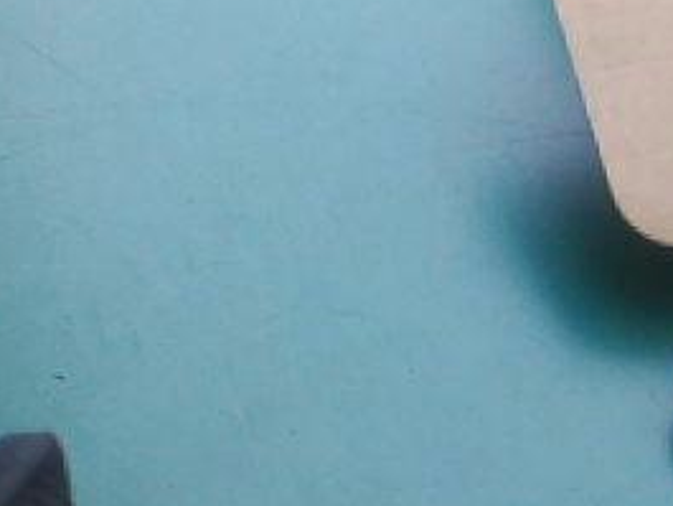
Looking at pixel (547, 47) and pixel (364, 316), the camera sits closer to pixel (364, 316).
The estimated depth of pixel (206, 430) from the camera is 14 inches.
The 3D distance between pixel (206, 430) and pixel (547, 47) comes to 8 inches.
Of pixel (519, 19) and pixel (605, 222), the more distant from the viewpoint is pixel (519, 19).
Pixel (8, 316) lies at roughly 15 inches from the camera.
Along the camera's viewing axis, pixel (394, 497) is 13 inches out.
